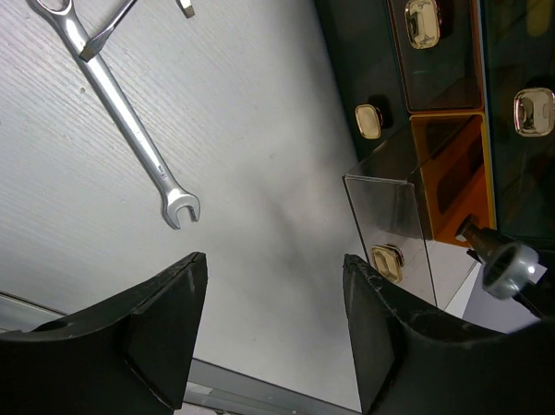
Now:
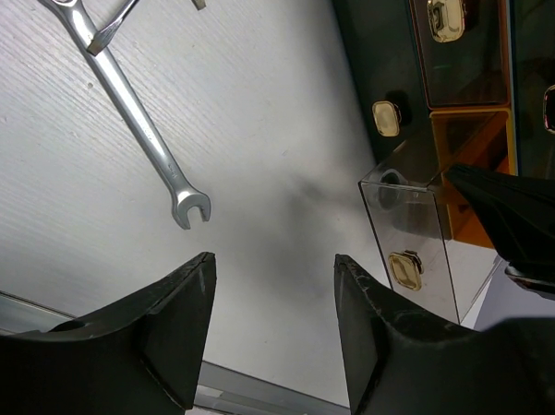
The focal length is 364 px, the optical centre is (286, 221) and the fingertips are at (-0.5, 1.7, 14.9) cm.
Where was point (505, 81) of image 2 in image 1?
[479, 86]
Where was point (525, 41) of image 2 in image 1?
[497, 48]
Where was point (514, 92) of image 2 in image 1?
[487, 97]
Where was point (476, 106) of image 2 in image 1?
[452, 110]
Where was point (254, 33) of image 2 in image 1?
[241, 40]
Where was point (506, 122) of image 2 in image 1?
[481, 125]
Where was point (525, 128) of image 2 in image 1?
[500, 132]
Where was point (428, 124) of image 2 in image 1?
[408, 125]
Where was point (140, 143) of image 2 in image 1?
[131, 146]
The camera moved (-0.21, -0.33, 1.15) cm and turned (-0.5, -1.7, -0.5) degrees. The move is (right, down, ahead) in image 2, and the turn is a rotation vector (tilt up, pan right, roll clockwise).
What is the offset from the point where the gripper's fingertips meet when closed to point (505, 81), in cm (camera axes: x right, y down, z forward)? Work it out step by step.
In image 1: (479, 86)
Lens distortion: small, but the parallax is too slight for a reliable depth
Estimated depth ≈ 28.4 cm
Right of the camera ≈ 17.3 cm
Down from the camera ≈ -11.1 cm
Offset = (right, down, depth) - fingertips = (17.3, -11.1, 28.4) - (-0.5, 1.7, 14.9) = (17.8, -12.8, 13.5) cm
Between the fingers? no
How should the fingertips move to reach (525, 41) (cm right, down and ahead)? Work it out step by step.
In image 1: (497, 48)
Lens distortion: small, but the parallax is too slight for a reliable depth
Estimated depth ≈ 25.9 cm
Right of the camera ≈ 17.3 cm
Down from the camera ≈ -13.0 cm
Offset = (right, down, depth) - fingertips = (17.3, -13.0, 25.9) - (-0.5, 1.7, 14.9) = (17.8, -14.7, 11.0) cm
Between the fingers? no
